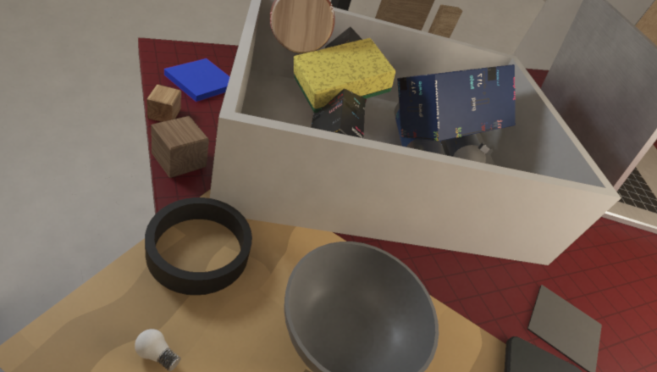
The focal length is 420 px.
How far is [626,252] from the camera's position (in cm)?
56.2

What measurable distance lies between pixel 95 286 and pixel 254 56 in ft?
1.29

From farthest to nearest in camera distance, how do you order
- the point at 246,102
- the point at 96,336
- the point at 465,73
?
the point at 246,102 > the point at 465,73 > the point at 96,336

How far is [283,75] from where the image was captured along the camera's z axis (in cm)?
63.4

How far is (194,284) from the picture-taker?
34.2 cm

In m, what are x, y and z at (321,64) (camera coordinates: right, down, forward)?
(-0.008, -0.135, 0.461)

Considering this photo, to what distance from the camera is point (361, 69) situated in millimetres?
461

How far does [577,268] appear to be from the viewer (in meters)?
0.51

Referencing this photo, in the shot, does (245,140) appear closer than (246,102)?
Yes

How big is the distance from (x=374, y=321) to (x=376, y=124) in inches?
12.45

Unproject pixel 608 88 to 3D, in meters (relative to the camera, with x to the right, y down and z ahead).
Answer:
(0.411, -0.143, 0.609)

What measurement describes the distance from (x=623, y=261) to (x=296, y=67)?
490mm

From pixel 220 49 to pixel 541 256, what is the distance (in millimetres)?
537

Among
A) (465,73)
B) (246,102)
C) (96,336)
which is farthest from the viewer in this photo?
(246,102)

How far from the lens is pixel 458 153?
0.56m

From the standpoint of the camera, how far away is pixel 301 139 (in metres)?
0.36

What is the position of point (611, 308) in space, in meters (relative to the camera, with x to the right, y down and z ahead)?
(0.326, 0.140, 0.480)

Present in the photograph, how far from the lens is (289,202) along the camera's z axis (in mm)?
412

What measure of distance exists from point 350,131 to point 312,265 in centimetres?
14.1

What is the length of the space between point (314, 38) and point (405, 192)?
0.20 m

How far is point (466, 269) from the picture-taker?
1.512ft

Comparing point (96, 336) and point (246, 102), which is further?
point (246, 102)

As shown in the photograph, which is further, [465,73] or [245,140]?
[465,73]
